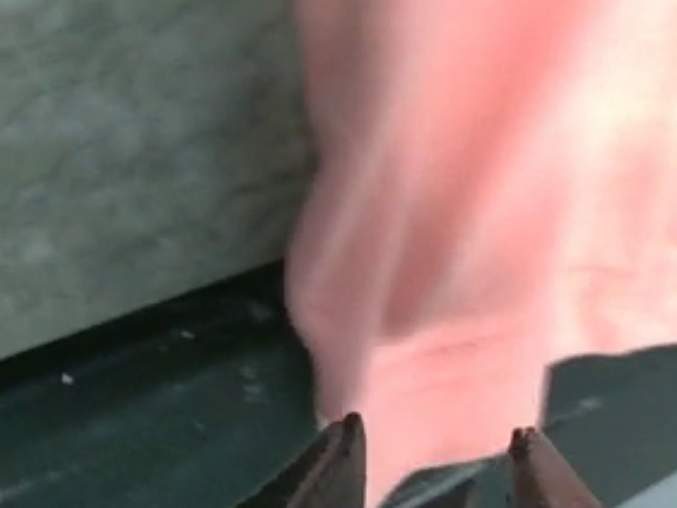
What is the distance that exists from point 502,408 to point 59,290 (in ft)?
0.28

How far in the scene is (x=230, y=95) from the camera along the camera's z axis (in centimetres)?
14.5

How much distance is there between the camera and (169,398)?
0.17 meters

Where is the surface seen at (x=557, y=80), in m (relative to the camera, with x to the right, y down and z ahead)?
(0.037, -0.029, 0.157)

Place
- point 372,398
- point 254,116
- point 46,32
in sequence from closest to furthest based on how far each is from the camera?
point 46,32 < point 254,116 < point 372,398

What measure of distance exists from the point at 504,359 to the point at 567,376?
42mm

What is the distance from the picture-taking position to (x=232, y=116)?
0.15 meters

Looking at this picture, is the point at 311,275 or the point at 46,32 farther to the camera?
the point at 311,275

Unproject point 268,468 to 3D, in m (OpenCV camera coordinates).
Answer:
(-0.014, 0.042, 0.187)

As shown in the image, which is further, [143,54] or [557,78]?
[557,78]

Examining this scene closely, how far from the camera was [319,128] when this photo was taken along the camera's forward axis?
5.99 inches

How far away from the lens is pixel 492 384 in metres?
0.18

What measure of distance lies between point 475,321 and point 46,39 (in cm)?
8.6

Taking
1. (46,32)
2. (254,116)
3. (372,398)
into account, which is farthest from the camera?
(372,398)

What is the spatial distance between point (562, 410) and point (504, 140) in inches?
3.52

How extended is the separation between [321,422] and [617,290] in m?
0.07

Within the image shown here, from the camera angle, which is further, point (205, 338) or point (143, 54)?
point (205, 338)

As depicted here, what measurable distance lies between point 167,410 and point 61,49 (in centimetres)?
6.6

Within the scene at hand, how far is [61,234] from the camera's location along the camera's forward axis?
144 mm

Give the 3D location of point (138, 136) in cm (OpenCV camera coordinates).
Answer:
(-2.8, -1.7, 14.2)

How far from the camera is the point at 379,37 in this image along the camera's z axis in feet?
0.45

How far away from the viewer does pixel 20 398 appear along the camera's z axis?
15.5 centimetres

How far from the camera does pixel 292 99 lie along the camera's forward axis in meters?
0.15
